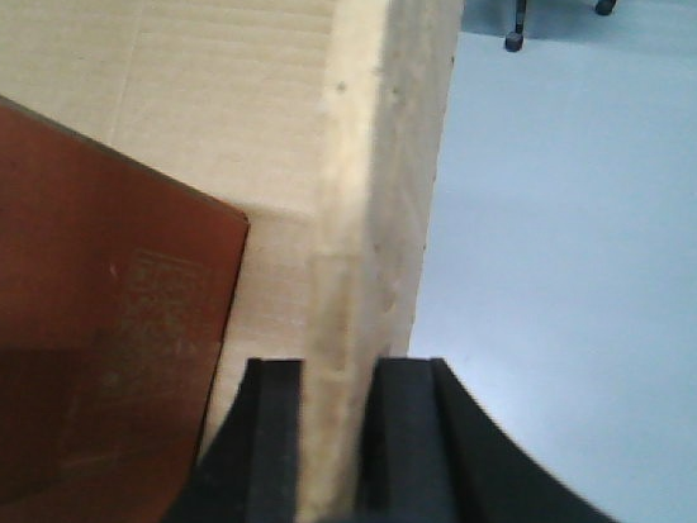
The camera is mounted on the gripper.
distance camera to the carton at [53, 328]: 17.5 centimeters
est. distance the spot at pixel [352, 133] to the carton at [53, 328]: 12.5 centimeters
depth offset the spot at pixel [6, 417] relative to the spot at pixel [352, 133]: 7.4 centimeters
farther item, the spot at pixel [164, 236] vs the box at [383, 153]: The spot at pixel [164, 236]
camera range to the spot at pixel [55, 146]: 16.5 centimeters
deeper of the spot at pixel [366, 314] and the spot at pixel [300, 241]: The spot at pixel [300, 241]
